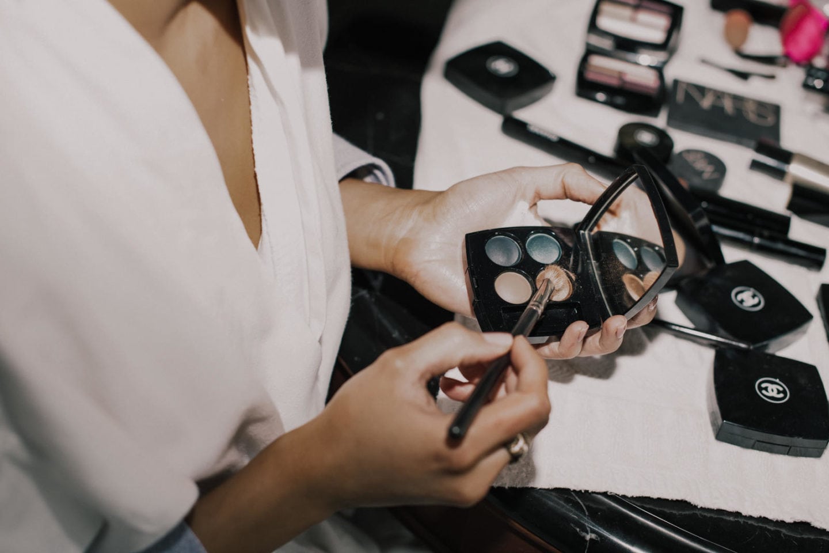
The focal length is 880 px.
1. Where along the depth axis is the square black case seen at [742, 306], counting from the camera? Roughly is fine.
approx. 48 cm
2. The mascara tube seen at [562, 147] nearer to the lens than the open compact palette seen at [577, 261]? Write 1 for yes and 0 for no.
0
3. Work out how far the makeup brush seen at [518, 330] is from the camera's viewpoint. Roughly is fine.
approx. 39 cm
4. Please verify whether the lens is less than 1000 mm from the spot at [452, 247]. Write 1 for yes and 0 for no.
1
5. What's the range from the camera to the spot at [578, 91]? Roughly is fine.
approx. 60 cm
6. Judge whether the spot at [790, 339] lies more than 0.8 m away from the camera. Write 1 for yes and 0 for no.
0
